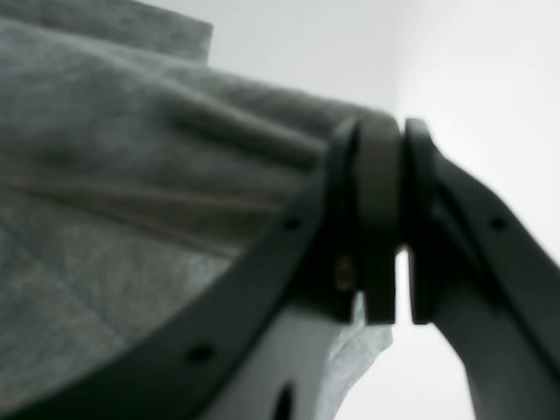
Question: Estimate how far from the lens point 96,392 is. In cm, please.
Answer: Approximately 5.9 cm.

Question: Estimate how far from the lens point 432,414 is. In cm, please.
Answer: It's 27.2 cm away.

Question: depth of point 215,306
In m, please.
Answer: I'd say 0.071 m.

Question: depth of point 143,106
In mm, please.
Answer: The depth is 151 mm.

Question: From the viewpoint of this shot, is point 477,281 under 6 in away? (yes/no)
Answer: yes

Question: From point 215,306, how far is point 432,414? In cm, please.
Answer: About 24.5 cm apart.

